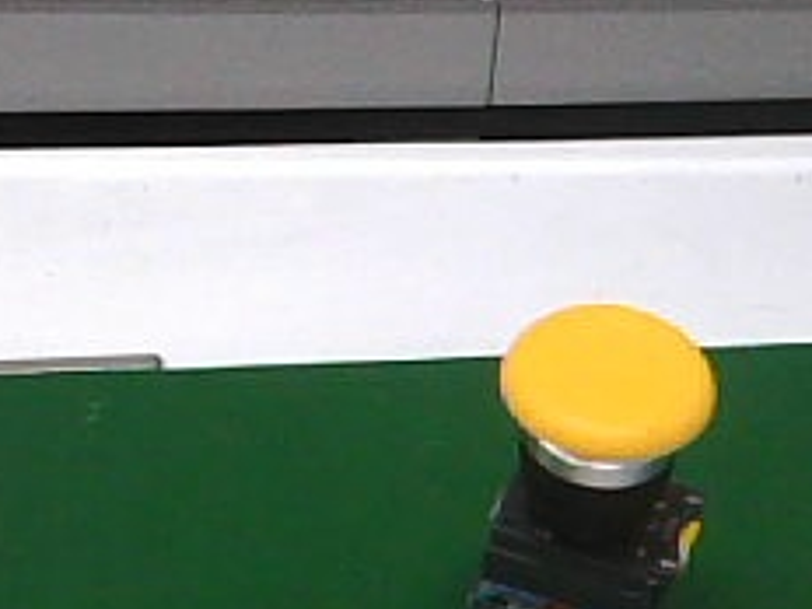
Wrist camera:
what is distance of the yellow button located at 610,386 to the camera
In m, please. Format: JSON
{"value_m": 0.301}
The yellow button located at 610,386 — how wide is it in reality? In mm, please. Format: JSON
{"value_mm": 37}
